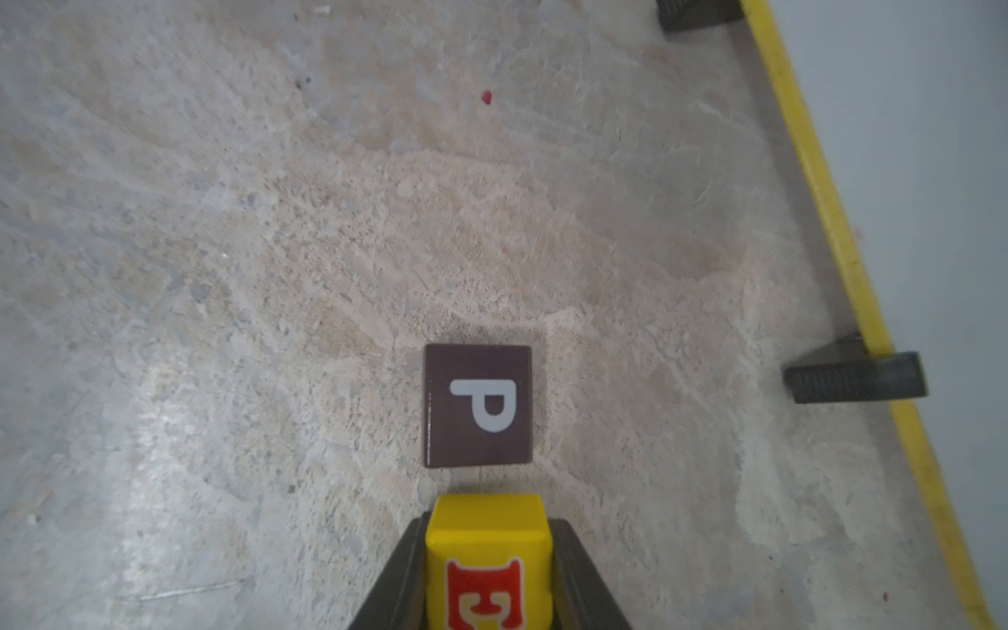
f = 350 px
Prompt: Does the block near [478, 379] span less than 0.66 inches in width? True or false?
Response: false

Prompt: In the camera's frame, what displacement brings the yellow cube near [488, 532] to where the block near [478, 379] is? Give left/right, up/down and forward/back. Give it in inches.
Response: left 0, up 1 and forward 1

